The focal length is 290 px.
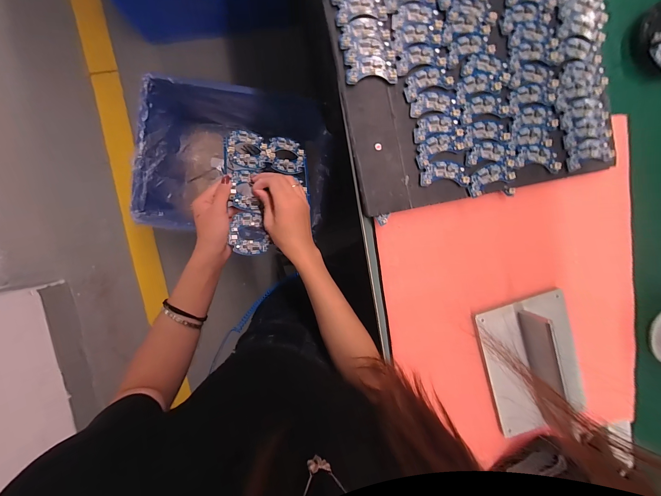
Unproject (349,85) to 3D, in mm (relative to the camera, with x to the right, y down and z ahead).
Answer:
(26, -215, 380)

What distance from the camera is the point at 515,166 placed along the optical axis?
0.385 metres

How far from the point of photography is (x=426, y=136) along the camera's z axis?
381 mm

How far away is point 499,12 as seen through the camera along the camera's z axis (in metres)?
0.379

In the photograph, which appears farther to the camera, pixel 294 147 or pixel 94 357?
pixel 94 357

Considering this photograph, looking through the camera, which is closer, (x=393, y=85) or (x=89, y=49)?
(x=393, y=85)

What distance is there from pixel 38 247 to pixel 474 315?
145.2 cm

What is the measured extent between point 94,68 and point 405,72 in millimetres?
1211

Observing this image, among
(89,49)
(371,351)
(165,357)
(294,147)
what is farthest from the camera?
(89,49)

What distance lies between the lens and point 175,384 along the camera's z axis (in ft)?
1.229

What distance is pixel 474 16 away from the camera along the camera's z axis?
14.68 inches

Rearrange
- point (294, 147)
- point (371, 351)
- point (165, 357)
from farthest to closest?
point (294, 147) → point (371, 351) → point (165, 357)

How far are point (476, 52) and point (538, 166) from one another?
17.2 centimetres

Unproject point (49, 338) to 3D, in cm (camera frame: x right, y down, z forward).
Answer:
(-93.3, 29.9, 95.2)

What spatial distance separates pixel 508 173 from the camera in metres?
0.385

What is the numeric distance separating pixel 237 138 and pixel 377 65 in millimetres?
238

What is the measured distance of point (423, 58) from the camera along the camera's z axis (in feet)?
1.227

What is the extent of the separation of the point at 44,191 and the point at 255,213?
43.59 inches

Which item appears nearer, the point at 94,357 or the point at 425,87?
the point at 425,87

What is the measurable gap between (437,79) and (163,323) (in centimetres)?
48.3

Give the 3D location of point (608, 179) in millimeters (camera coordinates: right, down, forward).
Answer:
(401, -98, 413)

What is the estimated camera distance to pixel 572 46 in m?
0.384

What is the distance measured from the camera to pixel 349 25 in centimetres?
36.6
